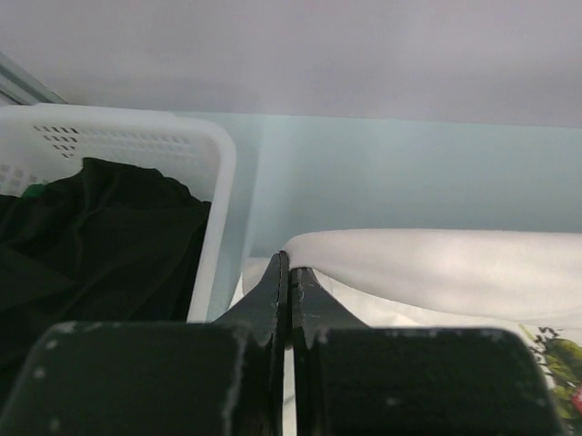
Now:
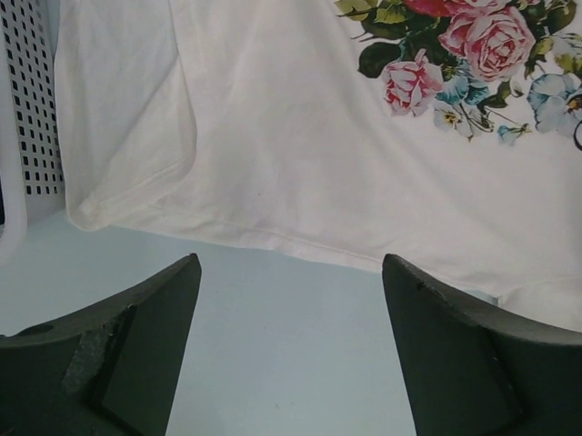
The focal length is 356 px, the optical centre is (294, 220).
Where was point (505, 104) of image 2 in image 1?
out of view
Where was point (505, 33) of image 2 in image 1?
out of view
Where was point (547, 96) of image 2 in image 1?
out of view
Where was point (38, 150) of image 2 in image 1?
out of view
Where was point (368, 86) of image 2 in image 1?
out of view
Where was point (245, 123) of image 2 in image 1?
out of view
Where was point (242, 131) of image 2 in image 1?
out of view
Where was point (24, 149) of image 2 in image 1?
out of view
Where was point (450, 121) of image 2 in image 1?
out of view
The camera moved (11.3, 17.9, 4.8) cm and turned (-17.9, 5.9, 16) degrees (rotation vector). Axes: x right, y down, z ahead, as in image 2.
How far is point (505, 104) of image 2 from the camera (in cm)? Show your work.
In image 1: out of view, so can't triangulate
Depth ≈ 29.1 cm
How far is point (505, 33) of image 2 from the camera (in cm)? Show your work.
In image 1: out of view, so can't triangulate
Depth ≈ 28.5 cm
